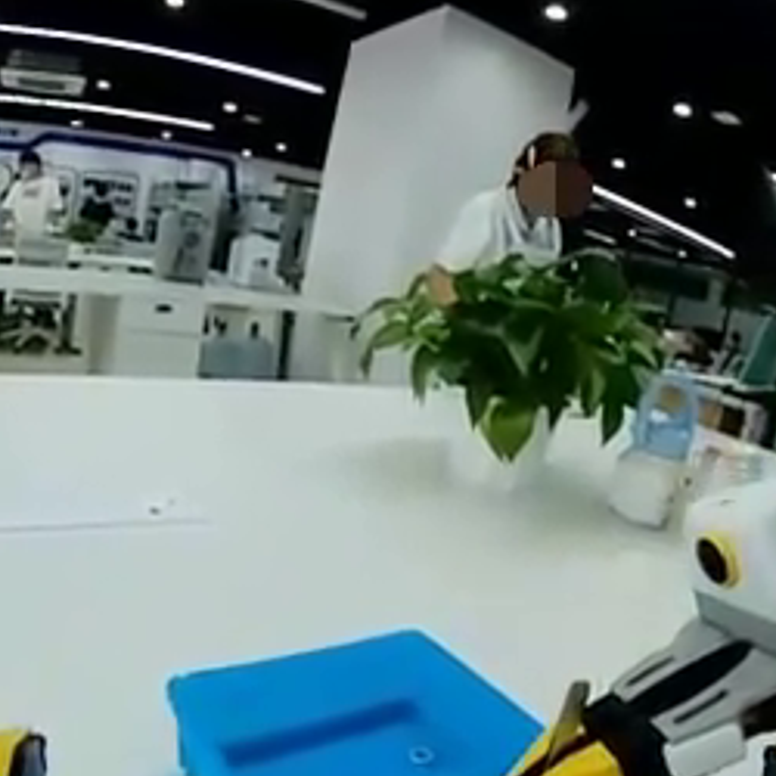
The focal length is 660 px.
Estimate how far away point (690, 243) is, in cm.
486.4
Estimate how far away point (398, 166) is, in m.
3.02
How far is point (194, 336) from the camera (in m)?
2.71
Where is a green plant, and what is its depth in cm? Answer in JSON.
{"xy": [538, 339], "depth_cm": 73.2}
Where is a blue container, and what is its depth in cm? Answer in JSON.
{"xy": [336, 758], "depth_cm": 33.6}
